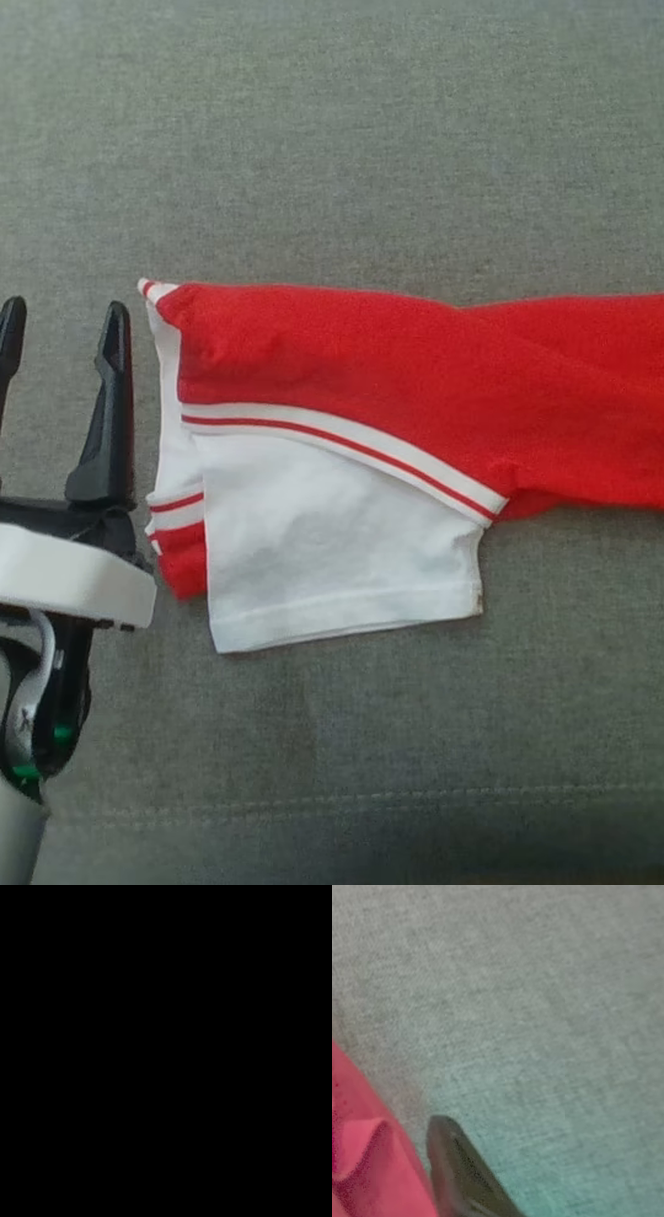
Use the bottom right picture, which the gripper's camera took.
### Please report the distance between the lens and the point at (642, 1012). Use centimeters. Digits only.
14.4

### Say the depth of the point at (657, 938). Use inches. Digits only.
6.3

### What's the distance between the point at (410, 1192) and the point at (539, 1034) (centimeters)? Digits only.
5.7

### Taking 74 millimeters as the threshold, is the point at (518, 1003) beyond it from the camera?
yes

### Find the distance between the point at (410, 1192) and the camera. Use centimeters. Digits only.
9.7

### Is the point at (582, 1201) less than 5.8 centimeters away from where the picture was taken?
no

